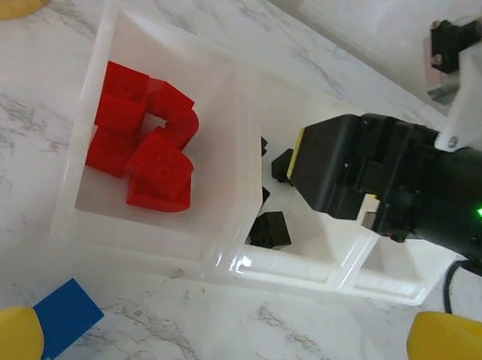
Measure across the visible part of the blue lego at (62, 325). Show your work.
True span ≈ 3.0 cm
Edge pixels: (42, 301), (75, 340)
Span in the image = √((75 − 42)² + (340 − 301)²) = 51 px
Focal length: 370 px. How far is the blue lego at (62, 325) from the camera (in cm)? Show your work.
Depth = focal length × true span ÷ span in the image = 370 × 3.0 ÷ 51 = 21.8 cm
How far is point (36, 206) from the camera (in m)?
0.264
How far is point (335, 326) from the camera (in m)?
0.354
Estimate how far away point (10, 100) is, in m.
0.284
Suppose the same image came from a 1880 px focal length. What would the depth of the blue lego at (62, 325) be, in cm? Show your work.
Depth = focal length × true span ÷ span in the image = 1880 × 3.0 ÷ 51 = 110.6 cm
